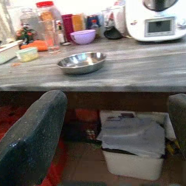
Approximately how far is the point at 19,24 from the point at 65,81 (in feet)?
3.148

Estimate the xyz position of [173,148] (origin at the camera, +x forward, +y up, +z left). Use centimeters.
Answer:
(87.9, -31.6, -46.3)

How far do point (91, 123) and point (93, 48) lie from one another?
1.779 ft

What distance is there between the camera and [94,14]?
2.986 feet

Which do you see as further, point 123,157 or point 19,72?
point 123,157

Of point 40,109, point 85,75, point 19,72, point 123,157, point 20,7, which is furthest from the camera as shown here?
point 20,7

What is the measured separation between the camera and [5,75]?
548mm

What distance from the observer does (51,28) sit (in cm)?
69.0

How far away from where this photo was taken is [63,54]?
0.717 meters

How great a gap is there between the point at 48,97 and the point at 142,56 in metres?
0.482

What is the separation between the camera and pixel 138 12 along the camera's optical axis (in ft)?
2.197

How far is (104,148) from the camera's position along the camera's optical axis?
81.3cm

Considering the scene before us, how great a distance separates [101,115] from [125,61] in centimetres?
55.1

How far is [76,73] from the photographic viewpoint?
0.437 meters

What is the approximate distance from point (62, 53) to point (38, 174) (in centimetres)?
70.5

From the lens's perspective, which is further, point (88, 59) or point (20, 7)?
point (20, 7)

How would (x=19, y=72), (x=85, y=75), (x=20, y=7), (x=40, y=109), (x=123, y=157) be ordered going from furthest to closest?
(x=20, y=7), (x=123, y=157), (x=19, y=72), (x=85, y=75), (x=40, y=109)

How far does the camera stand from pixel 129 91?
0.350 metres

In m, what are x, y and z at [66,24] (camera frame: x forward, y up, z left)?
(0.926, 0.405, 0.154)

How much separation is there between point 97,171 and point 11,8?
1211 mm

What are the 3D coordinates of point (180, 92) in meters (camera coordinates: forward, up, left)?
(0.323, 0.001, -0.185)

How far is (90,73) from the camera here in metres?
0.440

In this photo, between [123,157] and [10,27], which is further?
[10,27]
